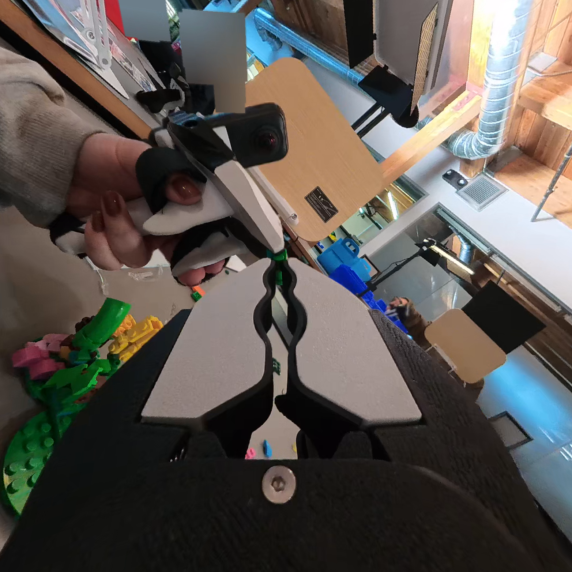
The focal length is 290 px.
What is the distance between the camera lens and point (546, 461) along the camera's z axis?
292.2 centimetres

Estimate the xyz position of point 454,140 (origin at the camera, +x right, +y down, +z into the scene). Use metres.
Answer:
(1.822, -1.582, 3.174)

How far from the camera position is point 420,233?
4.26m

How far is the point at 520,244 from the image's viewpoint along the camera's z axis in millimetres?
3439

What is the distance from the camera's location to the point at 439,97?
2.88 m

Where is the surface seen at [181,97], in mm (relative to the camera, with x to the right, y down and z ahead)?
(-261, -476, 727)

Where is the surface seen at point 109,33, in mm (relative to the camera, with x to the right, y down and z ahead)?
(-664, -955, 1081)

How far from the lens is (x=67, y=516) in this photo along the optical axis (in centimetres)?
5.0

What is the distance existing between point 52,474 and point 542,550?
8.4 centimetres

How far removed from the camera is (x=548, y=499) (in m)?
2.85

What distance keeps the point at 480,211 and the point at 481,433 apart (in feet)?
14.71

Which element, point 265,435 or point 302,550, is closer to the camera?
point 302,550

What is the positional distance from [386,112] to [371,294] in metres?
1.29

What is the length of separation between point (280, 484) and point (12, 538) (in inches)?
1.72

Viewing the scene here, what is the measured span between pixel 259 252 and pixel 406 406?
11.9 centimetres

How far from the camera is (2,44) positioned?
40.6 centimetres

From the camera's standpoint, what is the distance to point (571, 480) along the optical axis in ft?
9.23

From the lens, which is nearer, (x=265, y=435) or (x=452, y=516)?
(x=452, y=516)

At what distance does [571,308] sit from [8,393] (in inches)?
168.37

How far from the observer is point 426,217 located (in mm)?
4110
